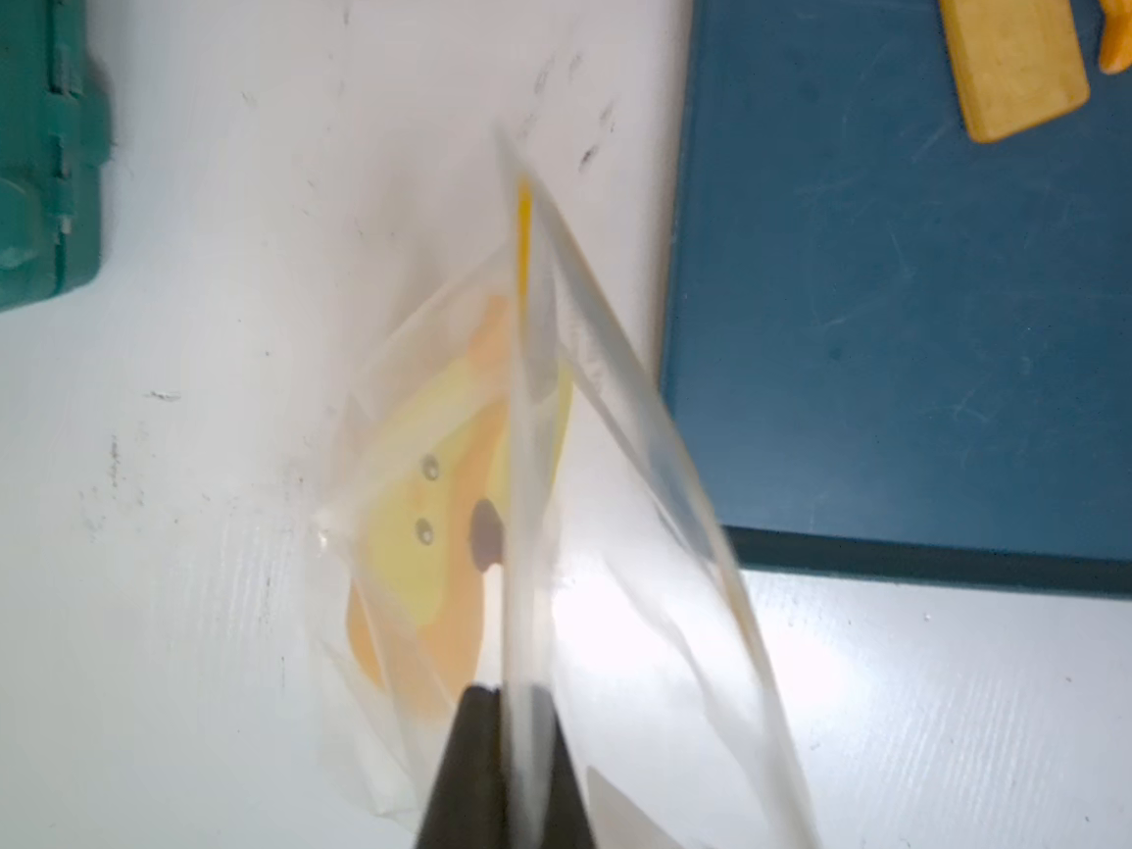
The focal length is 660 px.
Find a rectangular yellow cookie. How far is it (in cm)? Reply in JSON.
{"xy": [1010, 33], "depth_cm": 20.9}
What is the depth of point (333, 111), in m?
0.232
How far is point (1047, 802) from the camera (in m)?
0.271
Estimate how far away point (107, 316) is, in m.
0.248
